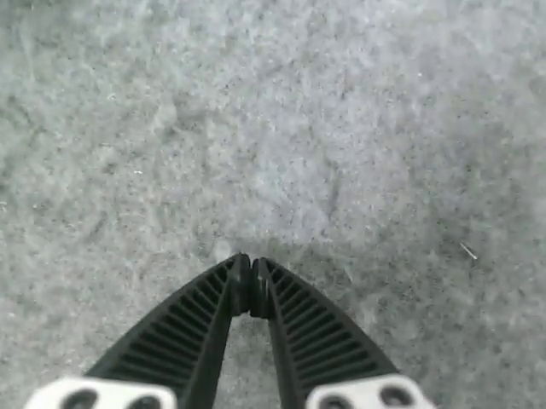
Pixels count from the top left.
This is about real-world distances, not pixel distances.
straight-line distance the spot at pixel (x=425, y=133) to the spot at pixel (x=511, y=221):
49 mm.
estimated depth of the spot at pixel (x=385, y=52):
162 mm.
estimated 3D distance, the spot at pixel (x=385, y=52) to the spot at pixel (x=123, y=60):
109 mm.
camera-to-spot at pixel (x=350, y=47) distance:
162 mm.
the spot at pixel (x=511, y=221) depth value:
156 mm.
